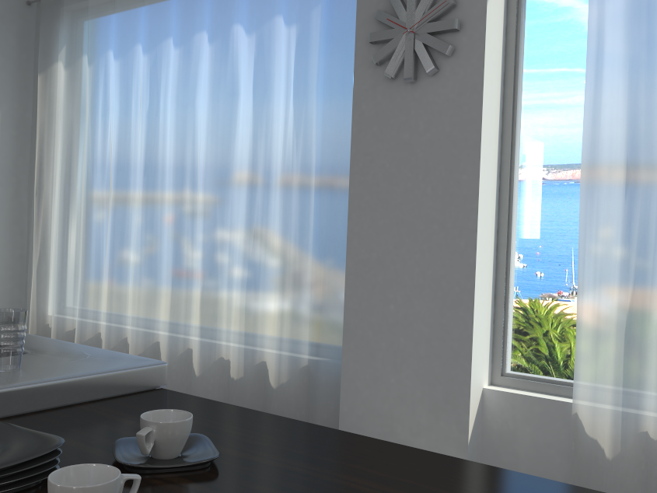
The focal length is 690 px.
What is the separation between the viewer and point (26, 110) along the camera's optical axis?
226 inches

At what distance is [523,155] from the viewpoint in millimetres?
3465

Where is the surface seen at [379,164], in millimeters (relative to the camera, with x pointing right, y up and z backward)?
(266, 432, -3629)

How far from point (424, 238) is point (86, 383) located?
2329mm

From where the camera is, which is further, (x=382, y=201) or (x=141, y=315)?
(x=141, y=315)

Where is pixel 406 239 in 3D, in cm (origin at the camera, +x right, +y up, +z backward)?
(40, 3, -353)

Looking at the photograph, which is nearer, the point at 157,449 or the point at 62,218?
the point at 157,449

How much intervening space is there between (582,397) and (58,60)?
462 centimetres

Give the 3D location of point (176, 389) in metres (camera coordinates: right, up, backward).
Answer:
(-1.02, -0.95, -4.61)

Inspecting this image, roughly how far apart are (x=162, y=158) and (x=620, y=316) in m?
3.13

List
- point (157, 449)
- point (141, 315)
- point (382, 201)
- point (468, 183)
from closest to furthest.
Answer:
1. point (157, 449)
2. point (468, 183)
3. point (382, 201)
4. point (141, 315)

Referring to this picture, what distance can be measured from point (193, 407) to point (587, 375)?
2.24 metres

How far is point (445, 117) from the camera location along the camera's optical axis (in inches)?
134

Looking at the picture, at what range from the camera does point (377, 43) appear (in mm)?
3643

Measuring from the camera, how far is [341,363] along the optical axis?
3.74 metres

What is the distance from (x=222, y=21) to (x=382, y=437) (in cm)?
274

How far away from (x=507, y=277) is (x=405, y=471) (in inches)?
102

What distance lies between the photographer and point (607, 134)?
3.04 m

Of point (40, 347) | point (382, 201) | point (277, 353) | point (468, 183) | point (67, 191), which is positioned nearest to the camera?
point (40, 347)

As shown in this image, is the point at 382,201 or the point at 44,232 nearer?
the point at 382,201

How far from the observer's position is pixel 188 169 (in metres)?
4.59

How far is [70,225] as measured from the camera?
17.5ft

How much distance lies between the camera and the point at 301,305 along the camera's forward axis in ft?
13.3
